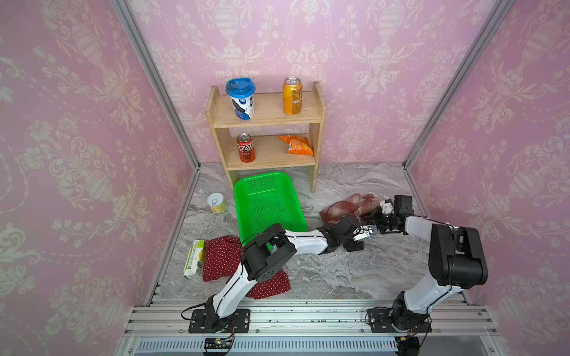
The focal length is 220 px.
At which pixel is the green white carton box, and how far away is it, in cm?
(194, 262), 84.0 cm
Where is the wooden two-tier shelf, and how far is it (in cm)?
(255, 131), 109.8 cm
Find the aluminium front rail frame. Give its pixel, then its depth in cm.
(277, 327), 74.6 cm
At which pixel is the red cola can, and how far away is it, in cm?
(245, 142), 86.2 cm
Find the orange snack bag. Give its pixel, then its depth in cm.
(298, 145), 91.9 cm
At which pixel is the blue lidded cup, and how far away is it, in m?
(241, 91), 0.690 m
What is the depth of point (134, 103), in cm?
78.6
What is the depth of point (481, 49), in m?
0.774
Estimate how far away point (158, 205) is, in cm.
93.3
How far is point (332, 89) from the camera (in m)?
0.935
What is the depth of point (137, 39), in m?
0.763
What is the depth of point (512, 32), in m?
0.680
